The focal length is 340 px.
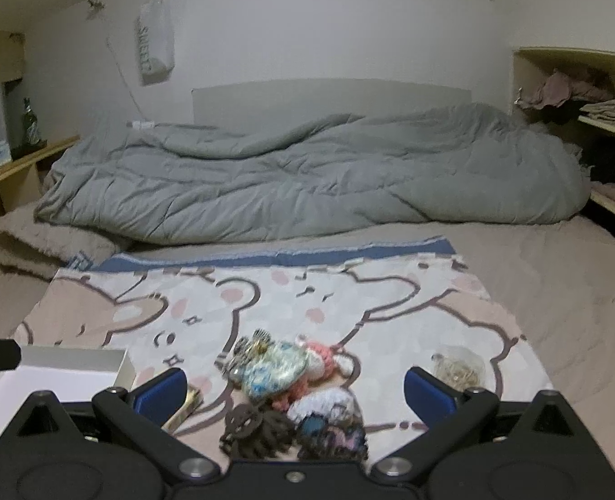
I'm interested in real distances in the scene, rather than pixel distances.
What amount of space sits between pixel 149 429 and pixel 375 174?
91.7 centimetres

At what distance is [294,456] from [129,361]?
0.286 meters

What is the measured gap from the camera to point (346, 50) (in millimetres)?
1176

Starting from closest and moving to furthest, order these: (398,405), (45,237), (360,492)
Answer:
(360,492)
(398,405)
(45,237)

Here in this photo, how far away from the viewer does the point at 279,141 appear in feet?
3.748

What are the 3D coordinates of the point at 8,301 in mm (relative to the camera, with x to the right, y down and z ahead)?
(-802, 109, 633)

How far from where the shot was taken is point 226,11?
107.1 centimetres

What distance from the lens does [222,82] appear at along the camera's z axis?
1203mm

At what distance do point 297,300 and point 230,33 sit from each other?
1119 mm

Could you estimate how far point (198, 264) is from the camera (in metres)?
0.732

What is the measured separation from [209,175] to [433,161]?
0.699 metres

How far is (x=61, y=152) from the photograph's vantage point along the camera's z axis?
1.139 metres

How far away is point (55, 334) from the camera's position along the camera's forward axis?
532 millimetres

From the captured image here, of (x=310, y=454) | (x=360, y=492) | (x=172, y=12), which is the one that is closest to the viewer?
(x=360, y=492)

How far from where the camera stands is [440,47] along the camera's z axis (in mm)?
1167

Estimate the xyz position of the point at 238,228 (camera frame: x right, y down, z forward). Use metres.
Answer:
(-0.179, -0.056, 0.864)

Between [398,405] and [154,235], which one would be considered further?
[154,235]

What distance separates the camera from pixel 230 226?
33.91 inches

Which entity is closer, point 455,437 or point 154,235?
point 455,437

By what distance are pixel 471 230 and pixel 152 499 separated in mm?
952

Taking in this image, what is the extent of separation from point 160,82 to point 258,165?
2.045 feet

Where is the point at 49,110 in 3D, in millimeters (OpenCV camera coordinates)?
(-1174, -690, 1128)

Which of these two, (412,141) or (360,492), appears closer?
(360,492)
